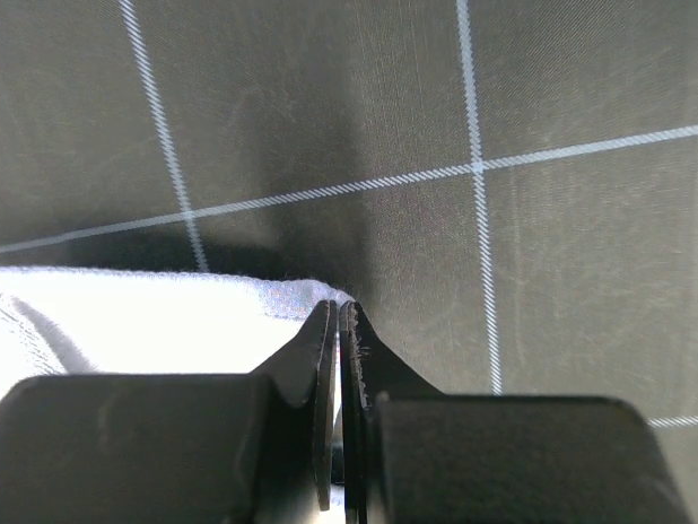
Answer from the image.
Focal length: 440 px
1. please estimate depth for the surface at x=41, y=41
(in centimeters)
14.8
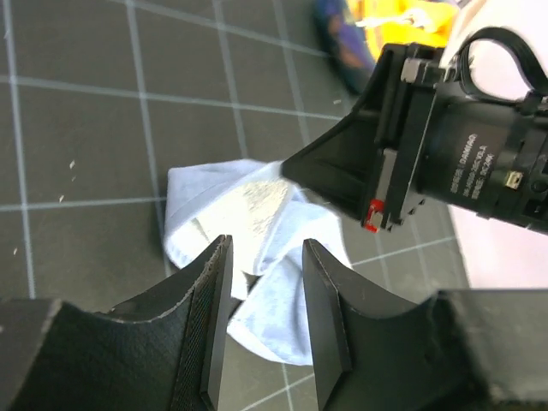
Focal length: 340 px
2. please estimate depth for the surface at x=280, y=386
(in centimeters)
35.5
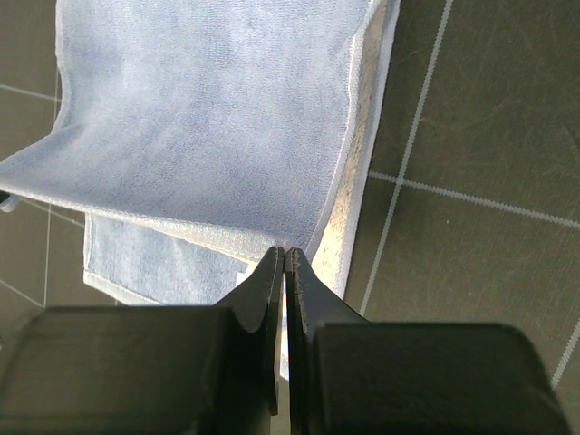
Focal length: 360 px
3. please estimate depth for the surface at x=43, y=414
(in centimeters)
2.8
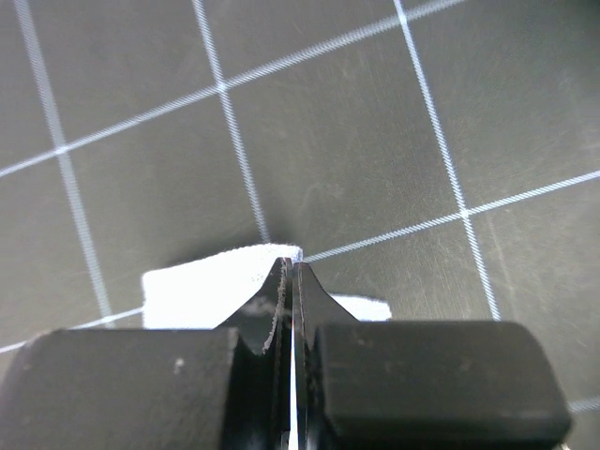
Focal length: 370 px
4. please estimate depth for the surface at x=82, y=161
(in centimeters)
22.3
